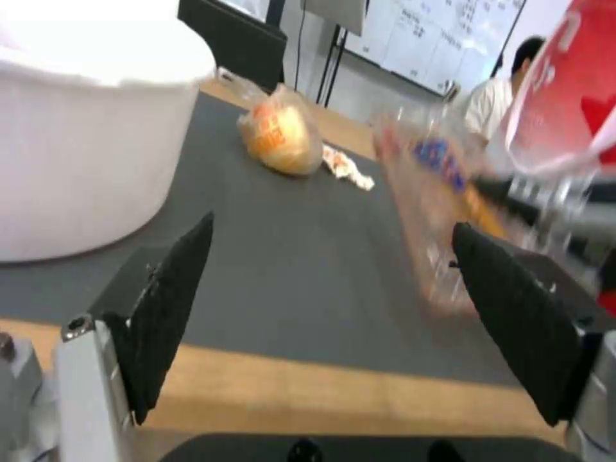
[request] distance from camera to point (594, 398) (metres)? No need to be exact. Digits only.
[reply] 0.07
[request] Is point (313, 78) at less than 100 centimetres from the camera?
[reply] No
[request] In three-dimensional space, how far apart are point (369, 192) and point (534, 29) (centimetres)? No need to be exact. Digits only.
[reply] 324
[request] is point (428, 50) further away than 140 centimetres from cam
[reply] Yes
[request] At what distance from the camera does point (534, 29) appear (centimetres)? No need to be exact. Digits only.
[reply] 272
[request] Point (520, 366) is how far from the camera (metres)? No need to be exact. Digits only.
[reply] 0.09
